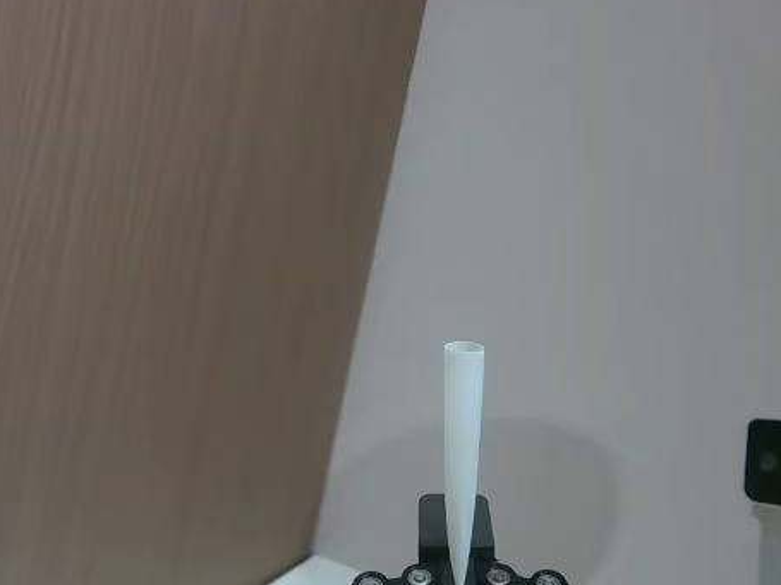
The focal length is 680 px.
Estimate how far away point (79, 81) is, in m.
0.362
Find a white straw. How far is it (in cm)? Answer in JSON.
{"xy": [460, 355], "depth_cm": 15.0}
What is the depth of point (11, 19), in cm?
31.9
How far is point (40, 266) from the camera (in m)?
0.370
